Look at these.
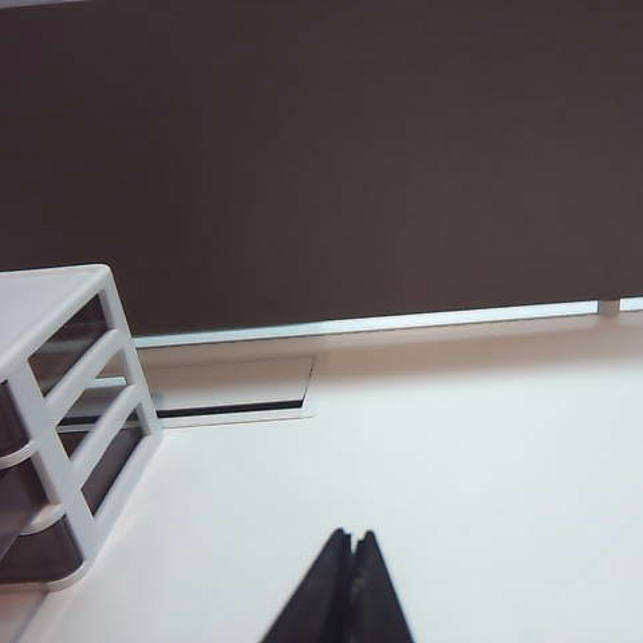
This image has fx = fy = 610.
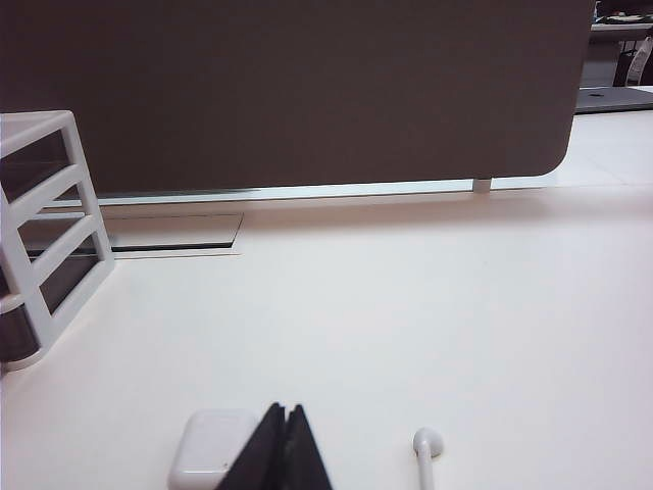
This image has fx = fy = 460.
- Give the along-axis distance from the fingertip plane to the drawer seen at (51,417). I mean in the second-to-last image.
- 221 mm
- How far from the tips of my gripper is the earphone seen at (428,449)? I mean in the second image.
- 203 mm
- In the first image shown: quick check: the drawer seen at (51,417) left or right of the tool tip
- left
